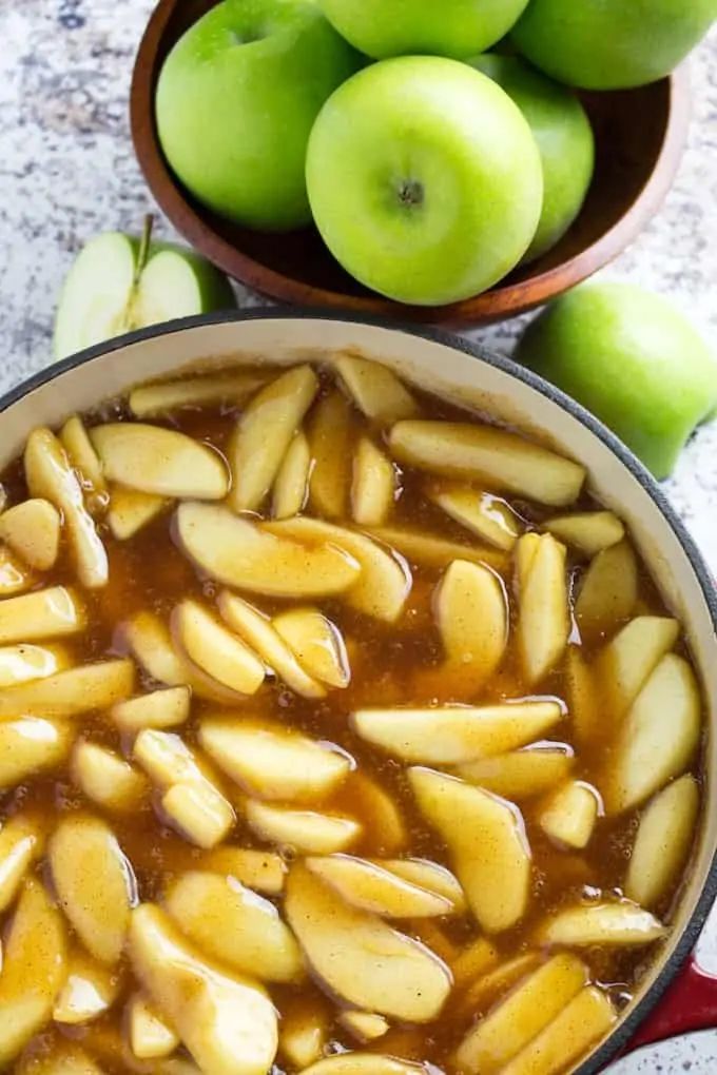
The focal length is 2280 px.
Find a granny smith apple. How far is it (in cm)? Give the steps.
Position in the image: (425, 178)
Edge pixels: (375, 64), (472, 294)
Size in the image = √((472 − 375)² + (294 − 64)²) = 250 px
Actual size ≈ 8.0 cm
Depth = focal length × actual size / size in the image = 2280 × 8.0 / 250 = 73.0 cm
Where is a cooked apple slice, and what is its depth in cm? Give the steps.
Position in the image: (454, 729)
Edge pixels: (361, 736), (560, 718)
Size in the image = √((560 − 361)² + (736 − 718)²) = 200 px
Actual size ≈ 6.5 cm
Depth = focal length × actual size / size in the image = 2280 × 6.5 / 200 = 74.1 cm
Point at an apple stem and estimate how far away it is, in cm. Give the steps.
Position in the image: (144, 247)
Edge pixels: (135, 286), (151, 213)
Size in the image = √((151 − 135)² + (286 − 213)²) = 75 px
Actual size ≈ 2.7 cm
Depth = focal length × actual size / size in the image = 2280 × 2.7 / 75 = 82.1 cm
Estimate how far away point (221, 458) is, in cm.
77.4
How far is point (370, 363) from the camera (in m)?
0.77
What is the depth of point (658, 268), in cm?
86.2
